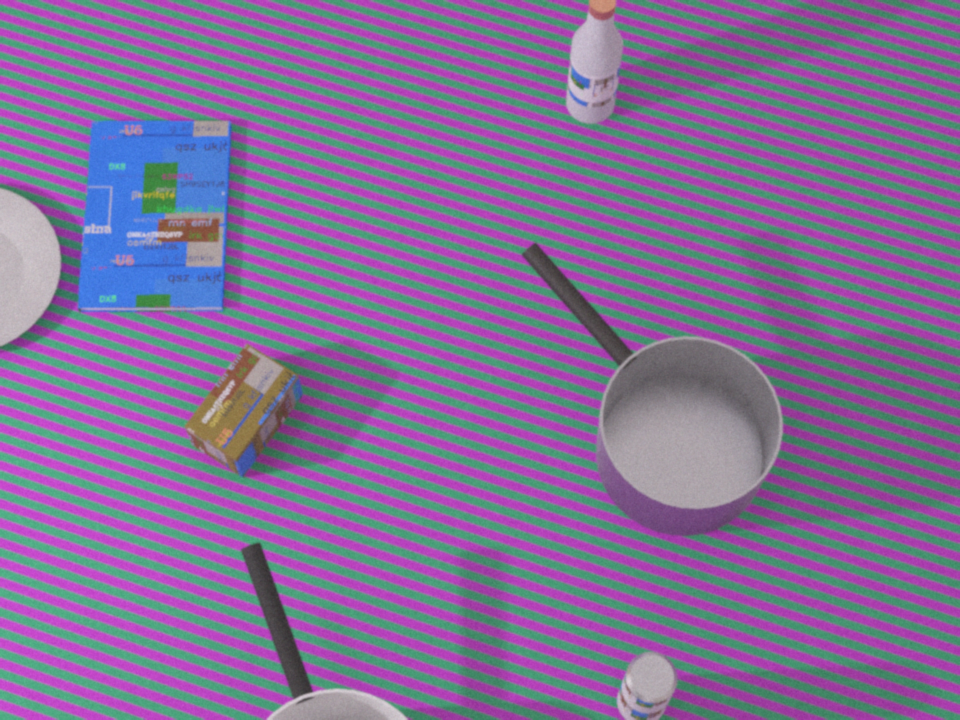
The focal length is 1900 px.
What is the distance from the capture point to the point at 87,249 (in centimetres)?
225.9

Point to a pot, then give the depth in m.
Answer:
(677, 423), 2.193 m

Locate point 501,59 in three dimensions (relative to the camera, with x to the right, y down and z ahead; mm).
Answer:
(27, -376, 2373)

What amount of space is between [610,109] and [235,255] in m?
0.49

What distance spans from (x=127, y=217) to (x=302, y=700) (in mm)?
655

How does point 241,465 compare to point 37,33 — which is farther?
point 37,33

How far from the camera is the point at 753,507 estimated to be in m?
2.16

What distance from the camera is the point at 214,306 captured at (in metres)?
2.23

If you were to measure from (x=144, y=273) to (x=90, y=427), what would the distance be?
0.645ft

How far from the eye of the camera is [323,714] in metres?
2.05

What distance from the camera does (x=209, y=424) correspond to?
83.56 inches

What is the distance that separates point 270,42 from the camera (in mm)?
2380

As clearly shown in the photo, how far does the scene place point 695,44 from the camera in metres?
2.38

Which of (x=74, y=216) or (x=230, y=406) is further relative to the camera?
(x=74, y=216)

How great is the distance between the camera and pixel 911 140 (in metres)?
2.33

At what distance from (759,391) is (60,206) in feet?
2.84

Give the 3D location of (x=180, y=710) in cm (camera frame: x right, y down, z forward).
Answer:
(-32.7, 38.3, 207.1)

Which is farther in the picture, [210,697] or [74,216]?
[74,216]

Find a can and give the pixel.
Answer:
(647, 687)
